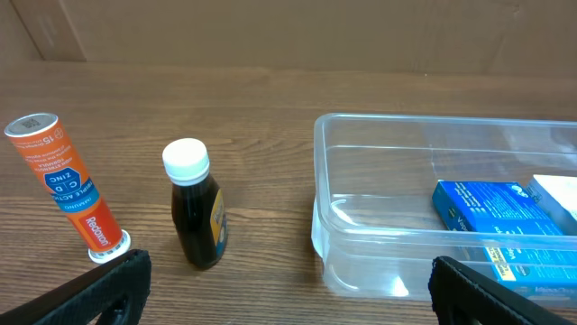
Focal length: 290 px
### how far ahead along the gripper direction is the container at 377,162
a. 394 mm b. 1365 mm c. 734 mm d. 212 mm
d. 212 mm

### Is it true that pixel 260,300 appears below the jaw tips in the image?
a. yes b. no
a. yes

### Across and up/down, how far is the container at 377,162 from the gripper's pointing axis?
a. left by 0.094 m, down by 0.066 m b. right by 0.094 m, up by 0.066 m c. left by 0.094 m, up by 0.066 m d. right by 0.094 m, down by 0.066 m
d. right by 0.094 m, down by 0.066 m

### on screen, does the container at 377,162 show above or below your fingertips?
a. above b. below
a. above

